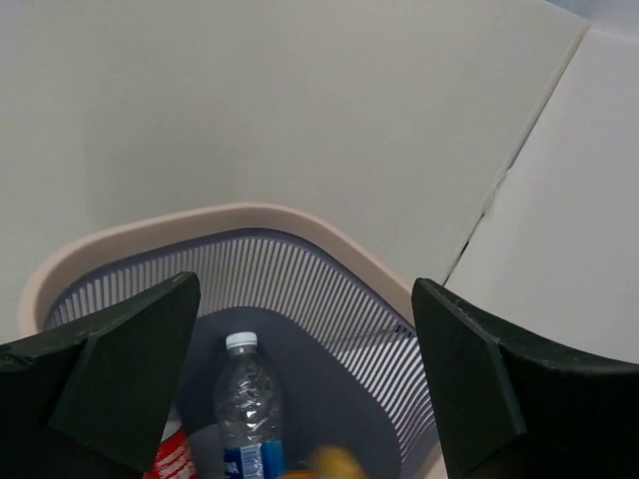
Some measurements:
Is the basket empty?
No, there are several things in it.
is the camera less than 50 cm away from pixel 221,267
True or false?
True
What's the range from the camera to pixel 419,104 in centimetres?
48.5
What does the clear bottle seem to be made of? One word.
Plastic
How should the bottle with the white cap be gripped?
Grip it gently around the body so that it doesn't get crushed.
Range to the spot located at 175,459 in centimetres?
30.7
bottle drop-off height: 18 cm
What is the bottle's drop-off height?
18 cm
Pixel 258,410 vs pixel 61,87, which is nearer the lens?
pixel 61,87
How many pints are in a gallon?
8 pints
